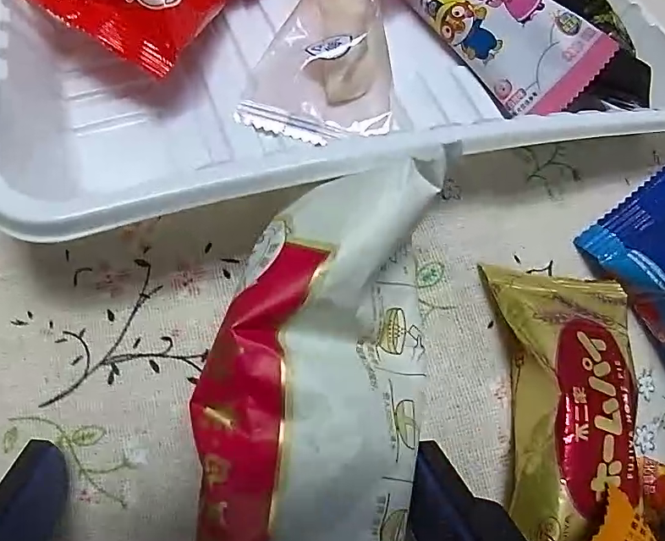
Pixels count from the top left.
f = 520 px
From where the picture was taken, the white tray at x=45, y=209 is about 96 mm away.
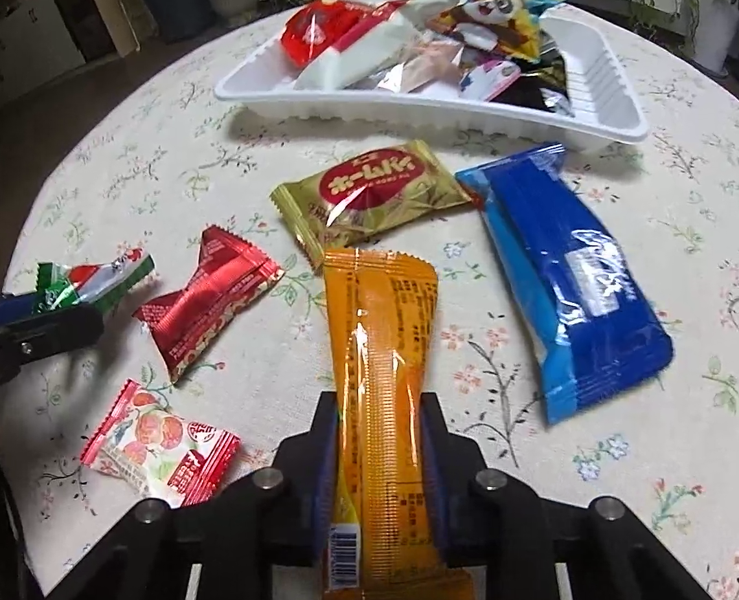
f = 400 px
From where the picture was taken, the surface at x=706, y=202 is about 170 mm away.
